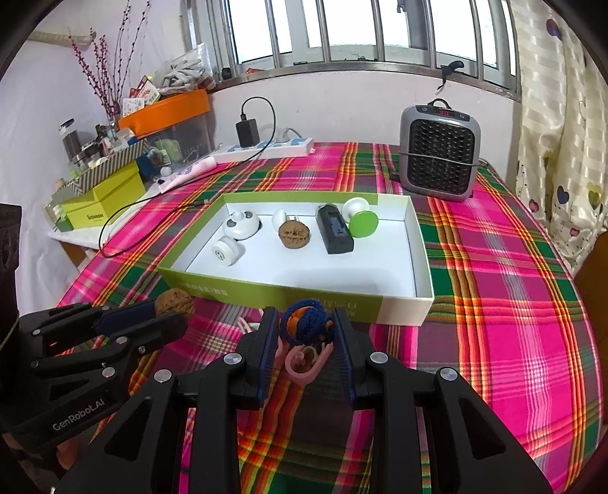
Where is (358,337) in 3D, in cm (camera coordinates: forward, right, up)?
(9.4, 2.4, -3.6)

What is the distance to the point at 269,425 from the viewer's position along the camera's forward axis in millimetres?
123

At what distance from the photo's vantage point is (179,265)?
22.8cm

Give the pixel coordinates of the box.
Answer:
(303,293)

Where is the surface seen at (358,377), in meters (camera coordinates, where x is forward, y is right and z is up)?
(0.072, 0.020, -0.043)

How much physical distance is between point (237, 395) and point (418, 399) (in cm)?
6.2

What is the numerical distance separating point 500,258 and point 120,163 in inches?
27.48

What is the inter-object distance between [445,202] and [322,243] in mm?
205

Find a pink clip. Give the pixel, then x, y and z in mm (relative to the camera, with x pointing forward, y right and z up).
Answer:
(304, 365), at (142, 1, -72)

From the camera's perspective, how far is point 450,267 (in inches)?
7.92

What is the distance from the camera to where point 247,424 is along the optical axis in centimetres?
12.3

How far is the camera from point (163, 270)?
196 millimetres

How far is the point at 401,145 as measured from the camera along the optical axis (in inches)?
11.07

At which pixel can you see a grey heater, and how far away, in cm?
(439, 152), 25.3 cm

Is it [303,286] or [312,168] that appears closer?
[303,286]

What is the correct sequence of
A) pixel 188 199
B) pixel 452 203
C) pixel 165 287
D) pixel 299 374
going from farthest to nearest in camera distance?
pixel 188 199 > pixel 452 203 > pixel 165 287 > pixel 299 374

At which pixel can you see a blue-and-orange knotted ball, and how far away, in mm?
[306,327], 110 mm

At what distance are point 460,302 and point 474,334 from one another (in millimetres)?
34

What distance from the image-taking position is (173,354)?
16.6 cm

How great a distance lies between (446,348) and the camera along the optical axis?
144mm

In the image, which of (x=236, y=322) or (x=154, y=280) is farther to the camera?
(x=154, y=280)
